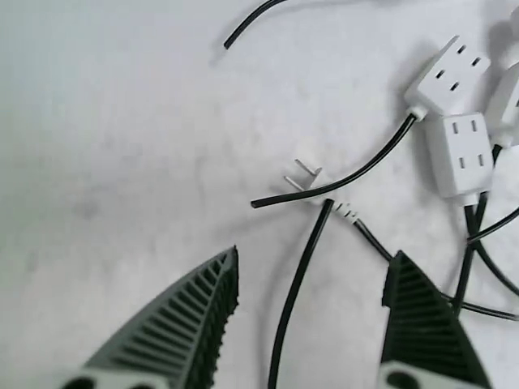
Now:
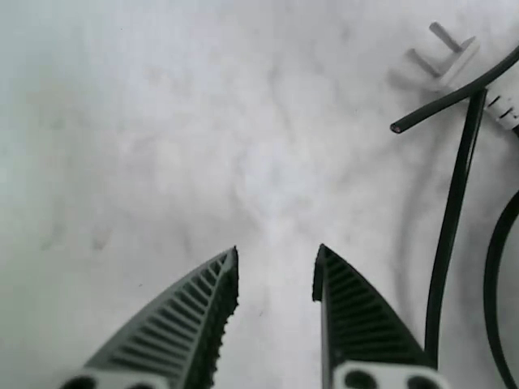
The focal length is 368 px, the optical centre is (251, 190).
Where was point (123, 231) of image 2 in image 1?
[66, 260]
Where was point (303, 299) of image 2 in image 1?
hidden
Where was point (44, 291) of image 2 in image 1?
out of view
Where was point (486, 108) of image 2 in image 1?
[335, 211]
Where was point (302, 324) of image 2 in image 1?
hidden
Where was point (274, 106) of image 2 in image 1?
[197, 186]
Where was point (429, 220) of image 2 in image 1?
[289, 279]
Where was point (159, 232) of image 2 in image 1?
[94, 264]
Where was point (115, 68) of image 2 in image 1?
[85, 138]
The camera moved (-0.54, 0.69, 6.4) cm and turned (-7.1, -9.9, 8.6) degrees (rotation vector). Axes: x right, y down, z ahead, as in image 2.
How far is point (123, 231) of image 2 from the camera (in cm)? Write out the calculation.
Match in image 1: (66, 260)
Lens distortion: small
Without the rotation = (66, 260) rotated by (7.1, 9.9, -8.6) degrees = (150, 231)
Disparity in x = 150 - 123 = 27 px
Pixels from centre = 150 - 251 = -101 px
Depth = (focal length · move right - pixels from centre · move ahead) / disparity = (368 · (-0.54) - (-101) · 6.4) / 27 = (-198.72 - (-646.4)) / 27 = 447.68 / 27 = 16.6 cm
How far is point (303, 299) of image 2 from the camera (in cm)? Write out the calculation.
Match in image 1: hidden, so can't triangulate
Estimated depth ≈ 14.9 cm
